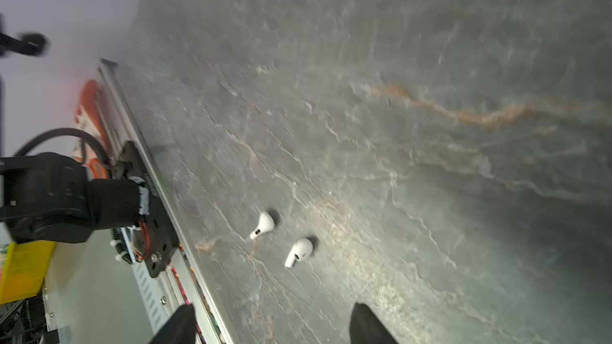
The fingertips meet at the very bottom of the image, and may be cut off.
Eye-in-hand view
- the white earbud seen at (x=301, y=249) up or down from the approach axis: Down.
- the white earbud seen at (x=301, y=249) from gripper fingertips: 12 centimeters.
